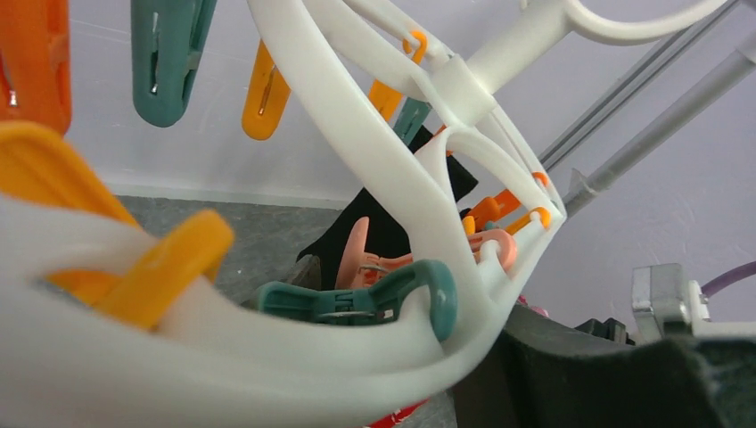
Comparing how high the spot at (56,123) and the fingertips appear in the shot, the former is higher.
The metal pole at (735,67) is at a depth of 11 inches.
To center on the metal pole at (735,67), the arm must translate right.
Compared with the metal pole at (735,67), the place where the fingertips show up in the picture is lower.
